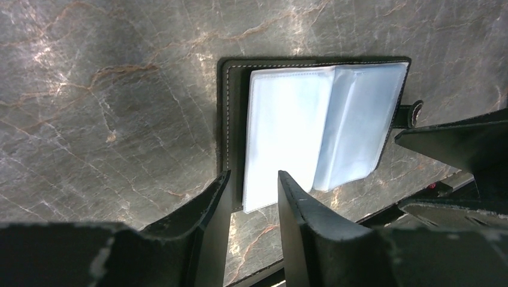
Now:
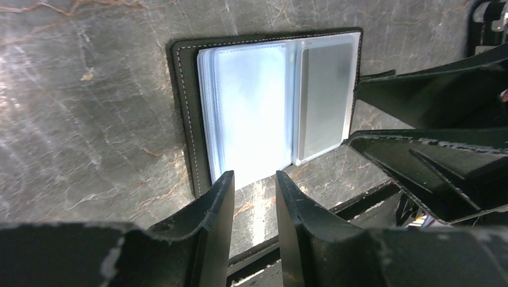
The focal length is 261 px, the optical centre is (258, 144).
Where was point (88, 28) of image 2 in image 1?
[108, 97]
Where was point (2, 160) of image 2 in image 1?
[47, 215]
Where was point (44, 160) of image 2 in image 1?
[81, 211]
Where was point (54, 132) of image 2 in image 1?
[87, 188]
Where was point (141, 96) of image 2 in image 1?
[161, 147]
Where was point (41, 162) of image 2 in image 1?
[78, 213]
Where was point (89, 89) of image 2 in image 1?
[114, 149]
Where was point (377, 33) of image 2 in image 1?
[414, 44]
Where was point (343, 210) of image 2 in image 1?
[368, 219]
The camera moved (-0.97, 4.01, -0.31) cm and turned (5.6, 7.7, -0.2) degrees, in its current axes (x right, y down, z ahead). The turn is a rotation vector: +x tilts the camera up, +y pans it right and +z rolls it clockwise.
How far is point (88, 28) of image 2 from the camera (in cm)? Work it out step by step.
Same point in image 1: (108, 97)
Lens distortion: small
With the camera's turn undone = (108, 97) rotated by (-5.6, -7.7, 0.2) degrees = (60, 119)
Disparity in y = 119 - 28 = 91 px
Pixels from centre = 119 - 144 = -25 px
Depth = (focal length * move down - pixels from centre * move ahead) / disparity = (261 * 4.01 - (-25) * (-0.31)) / 91 = (1046.61 - 7.75) / 91 = 1038.86 / 91 = 11.4 cm
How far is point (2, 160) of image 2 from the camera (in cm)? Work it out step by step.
Same point in image 1: (47, 215)
Lens distortion: small
With the camera's turn undone = (47, 215) rotated by (-5.6, -7.7, 0.2) degrees = (-28, 254)
Disparity in y = 254 - 160 = 94 px
Pixels from centre = 254 - 144 = 110 px
Depth = (focal length * move down - pixels from centre * move ahead) / disparity = (261 * 4.01 - 110 * (-0.31)) / 94 = (1046.61 - (-34.1)) / 94 = 1080.71 / 94 = 11.5 cm
